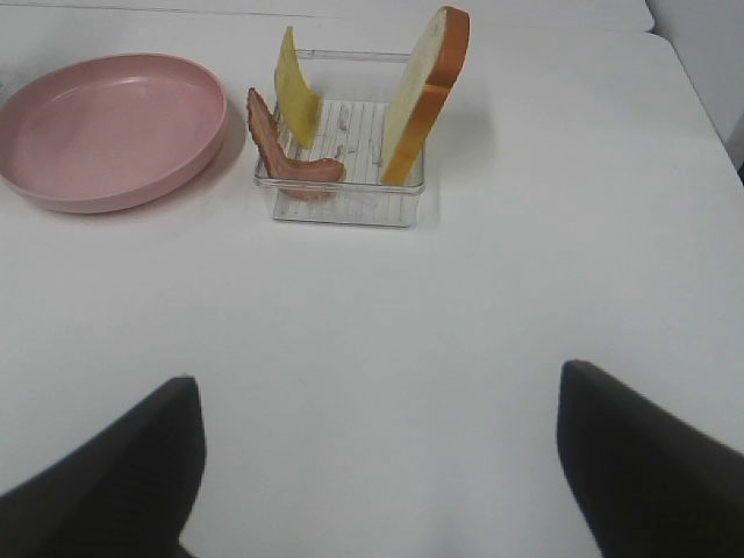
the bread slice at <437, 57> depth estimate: 423 mm
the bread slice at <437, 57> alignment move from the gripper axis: right: 55 mm; up: 57 mm
